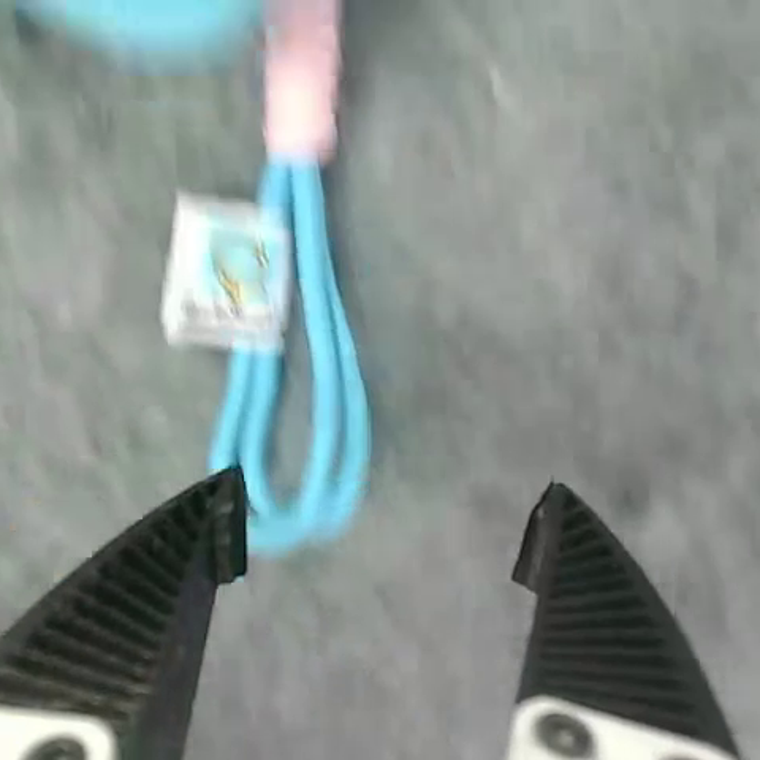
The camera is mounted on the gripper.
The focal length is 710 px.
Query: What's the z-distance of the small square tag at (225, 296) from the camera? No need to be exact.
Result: 0.17 metres
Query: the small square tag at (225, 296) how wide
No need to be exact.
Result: 0.03 metres
